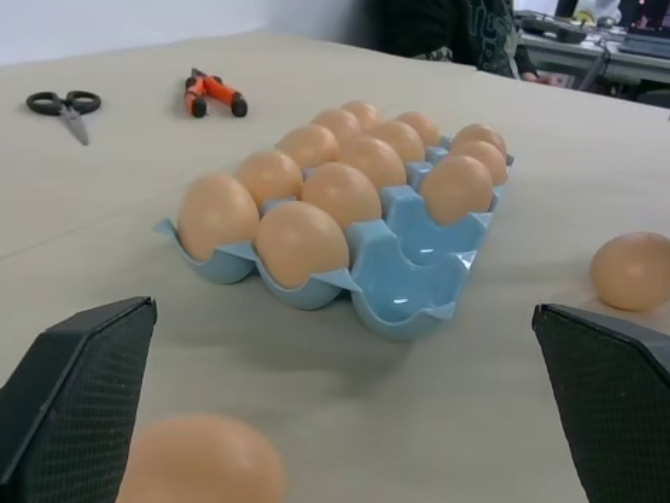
(1) Which object, the spot at pixel (317,180) or the spot at pixel (591,396), has more distance to the camera?
Solution: The spot at pixel (317,180)
(2) If I'm looking through this camera, how far away is the spot at pixel (187,463), in cm?
Solution: 13.2cm
(3) How big is the depth gap between the spot at pixel (298,133) and the spot at pixel (232,423), in cm?
Solution: 21.0cm
(4) the camera and the spot at pixel (77,334) less than 10cm apart?
Solution: Yes
